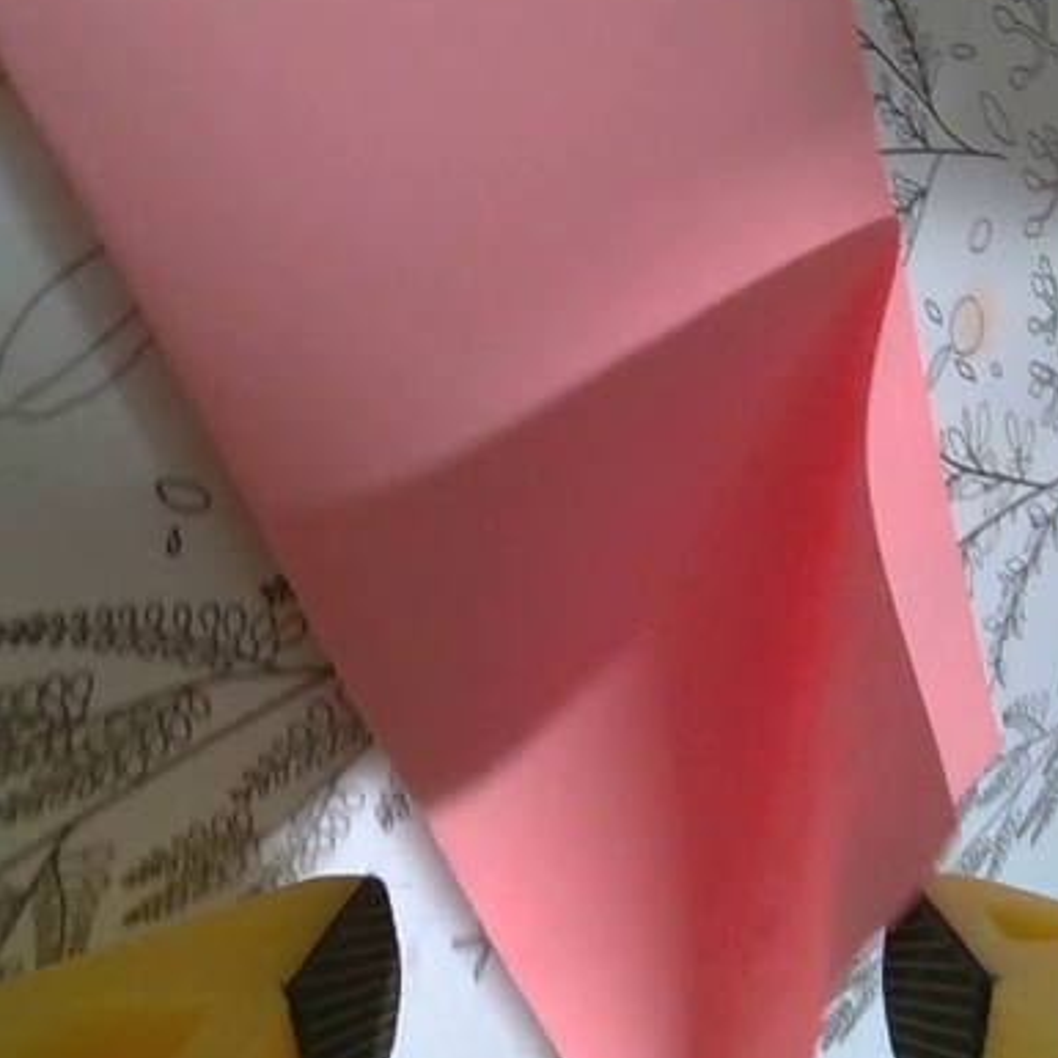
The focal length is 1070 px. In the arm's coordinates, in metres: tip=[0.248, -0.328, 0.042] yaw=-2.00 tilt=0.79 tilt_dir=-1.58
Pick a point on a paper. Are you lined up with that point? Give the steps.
Paper: at (479, 179)
Going straight down, the gripper lands at: (473, 833)
Offset right in the picture ≈ 0.001 m
Offset up in the picture ≈ 0.067 m
Picture right, in the arm's axes = (cos(yaw), sin(yaw)) = (cos(-2.00), sin(-2.00)) = (-0.416, -0.909)
Picture up, in the arm's axes = (-sin(yaw), cos(yaw)) = (0.909, -0.416)
Move = offset right · picture right + offset up · picture up = 0.001 · (-0.416, -0.909) + 0.067 · (0.909, -0.416) = (0.060, -0.029) m
Goal = tip + move = (0.248, -0.328) + (0.060, -0.029) = (0.308, -0.357) m
Distance to move = √(0.060² + (-0.029)²) = 0.067 m
Lined up (within 0.02 m)? 0.067 ≥ 0.02, so no
